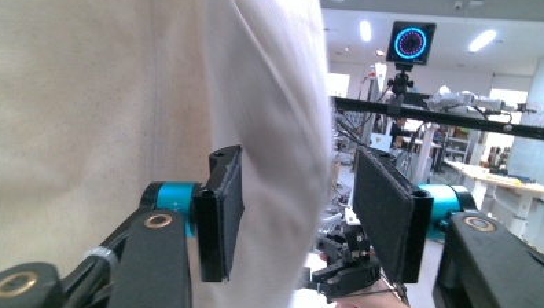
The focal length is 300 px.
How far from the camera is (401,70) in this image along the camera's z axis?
0.995 m

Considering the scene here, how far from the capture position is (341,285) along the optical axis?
1.147 feet

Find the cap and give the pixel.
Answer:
(83,95)

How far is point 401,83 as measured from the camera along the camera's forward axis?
3.352 feet

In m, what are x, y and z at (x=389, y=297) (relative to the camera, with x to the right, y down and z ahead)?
(0.139, 0.171, 0.351)

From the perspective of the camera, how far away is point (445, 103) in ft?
7.878

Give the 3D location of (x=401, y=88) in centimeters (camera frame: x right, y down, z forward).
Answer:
(44.7, -22.5, 102.9)

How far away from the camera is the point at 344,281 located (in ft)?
1.154

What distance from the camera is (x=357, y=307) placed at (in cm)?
35.9

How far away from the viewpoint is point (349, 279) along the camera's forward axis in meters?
0.353

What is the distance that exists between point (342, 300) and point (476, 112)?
241.1 centimetres

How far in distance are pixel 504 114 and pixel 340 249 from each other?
2619mm

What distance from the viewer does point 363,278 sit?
35.7cm
